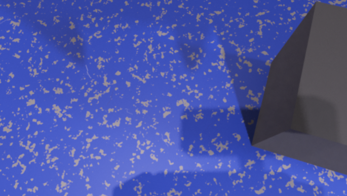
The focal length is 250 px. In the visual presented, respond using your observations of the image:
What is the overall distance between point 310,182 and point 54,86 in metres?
0.192

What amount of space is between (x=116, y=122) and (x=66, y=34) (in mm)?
86

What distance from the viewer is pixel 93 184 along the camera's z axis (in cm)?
16.4

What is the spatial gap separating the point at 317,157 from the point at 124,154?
0.119 m

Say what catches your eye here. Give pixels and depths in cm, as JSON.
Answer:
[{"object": "block", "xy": [334, 94], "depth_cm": 10.2}]

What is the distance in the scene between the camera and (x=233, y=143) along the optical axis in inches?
6.52

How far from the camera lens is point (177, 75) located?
0.183 m

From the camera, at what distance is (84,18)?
0.667ft

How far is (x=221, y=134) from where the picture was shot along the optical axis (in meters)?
0.168

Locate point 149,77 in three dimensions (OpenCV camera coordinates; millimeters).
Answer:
(-18, -15, 184)

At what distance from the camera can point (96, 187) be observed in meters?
0.164

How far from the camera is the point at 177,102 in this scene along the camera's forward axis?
0.581 ft

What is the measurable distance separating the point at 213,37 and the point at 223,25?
0.51 inches

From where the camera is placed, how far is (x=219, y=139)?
0.167 metres

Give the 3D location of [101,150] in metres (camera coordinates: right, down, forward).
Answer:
(-0.050, 0.037, 0.171)
